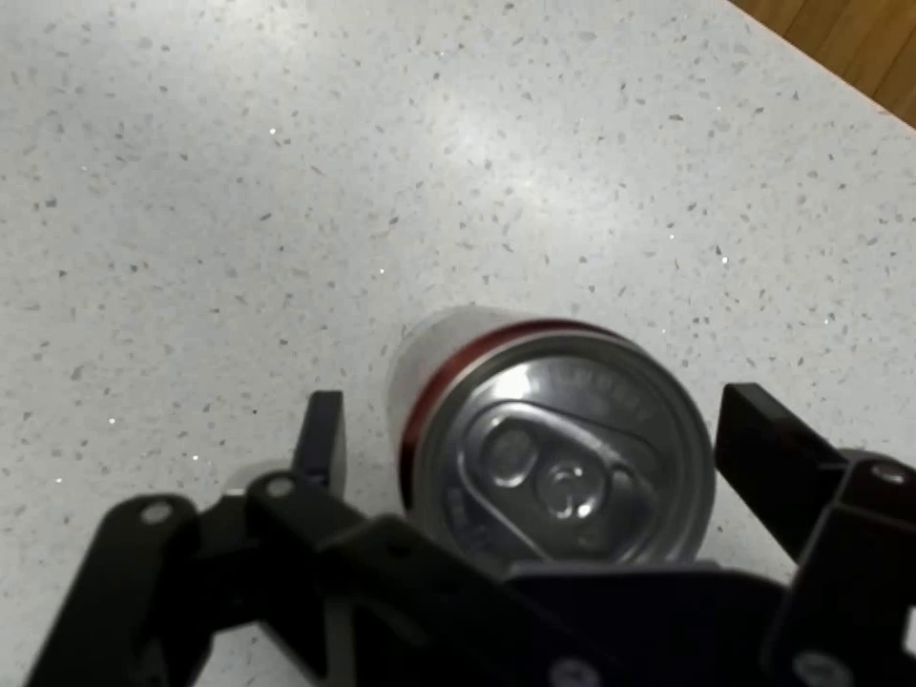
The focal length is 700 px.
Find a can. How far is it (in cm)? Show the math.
Position in the image: (553, 447)
Endpoints: (395, 446), (703, 424)
Apparent size = sqrt((703 - 395)^2 + (446 - 424)^2) = 309 px
True size: about 5.5 cm
Distance from the camera = focal length * true size / apparent size = 700 * 5.5 / 309 = 12.5 cm
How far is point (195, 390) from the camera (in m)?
0.219
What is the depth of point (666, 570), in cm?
9.3
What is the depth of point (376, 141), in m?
0.218
